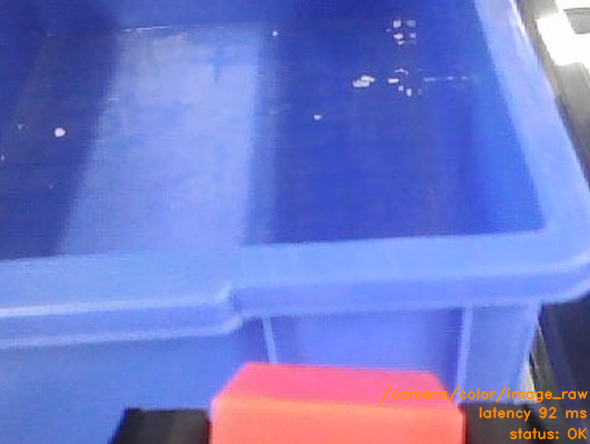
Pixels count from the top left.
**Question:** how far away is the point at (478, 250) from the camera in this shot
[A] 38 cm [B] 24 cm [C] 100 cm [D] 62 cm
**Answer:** [B]

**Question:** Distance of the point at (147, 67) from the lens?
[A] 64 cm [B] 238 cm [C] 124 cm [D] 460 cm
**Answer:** [A]

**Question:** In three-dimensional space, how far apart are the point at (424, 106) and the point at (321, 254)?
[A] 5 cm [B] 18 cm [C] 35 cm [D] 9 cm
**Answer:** [C]

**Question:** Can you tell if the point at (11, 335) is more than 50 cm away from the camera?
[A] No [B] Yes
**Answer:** [A]

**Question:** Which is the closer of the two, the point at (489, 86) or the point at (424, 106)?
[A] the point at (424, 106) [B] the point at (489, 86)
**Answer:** [B]

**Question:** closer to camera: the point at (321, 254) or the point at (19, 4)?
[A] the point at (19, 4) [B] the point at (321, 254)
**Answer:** [B]

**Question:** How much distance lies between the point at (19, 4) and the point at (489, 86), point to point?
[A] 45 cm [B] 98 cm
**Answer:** [A]

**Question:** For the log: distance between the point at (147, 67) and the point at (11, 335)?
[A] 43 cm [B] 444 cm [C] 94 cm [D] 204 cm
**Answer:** [A]

